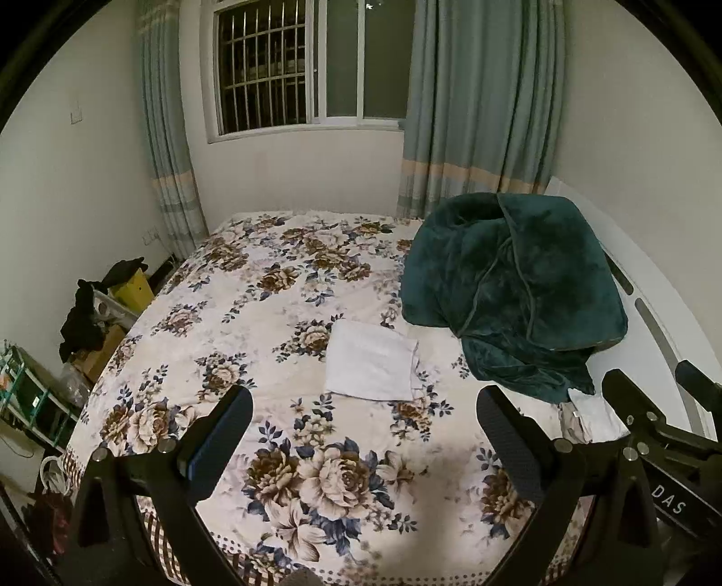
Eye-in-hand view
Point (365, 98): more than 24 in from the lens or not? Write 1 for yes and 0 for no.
1
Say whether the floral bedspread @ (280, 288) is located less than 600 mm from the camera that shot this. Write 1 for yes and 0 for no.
0
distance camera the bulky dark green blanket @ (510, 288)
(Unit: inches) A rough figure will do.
33 in.
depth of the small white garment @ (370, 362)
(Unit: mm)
785 mm.
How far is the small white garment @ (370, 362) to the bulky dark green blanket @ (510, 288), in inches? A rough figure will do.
20 in.
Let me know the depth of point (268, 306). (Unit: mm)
924 mm.
